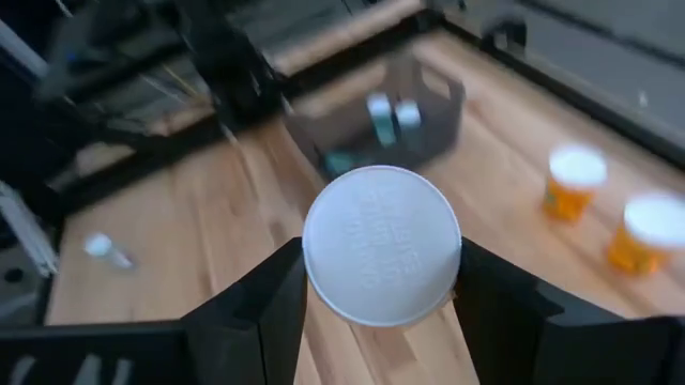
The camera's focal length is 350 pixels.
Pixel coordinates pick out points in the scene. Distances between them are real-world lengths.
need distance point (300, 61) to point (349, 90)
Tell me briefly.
Around 0.162 metres.
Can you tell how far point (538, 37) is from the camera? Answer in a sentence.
Point (538, 37) sits about 1.854 metres away.
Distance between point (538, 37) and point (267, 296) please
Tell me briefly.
approx 2.232 metres
